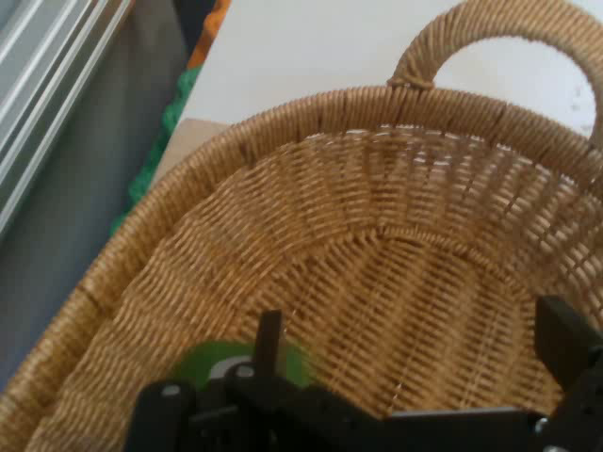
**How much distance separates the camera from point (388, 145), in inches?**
Somewhere near 12 inches.

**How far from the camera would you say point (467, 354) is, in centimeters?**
Its depth is about 28 centimeters.

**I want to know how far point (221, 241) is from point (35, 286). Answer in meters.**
Just about 0.37 meters.

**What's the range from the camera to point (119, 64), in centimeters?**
Estimated at 66 centimeters.

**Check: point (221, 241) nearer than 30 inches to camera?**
Yep

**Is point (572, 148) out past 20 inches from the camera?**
Nope

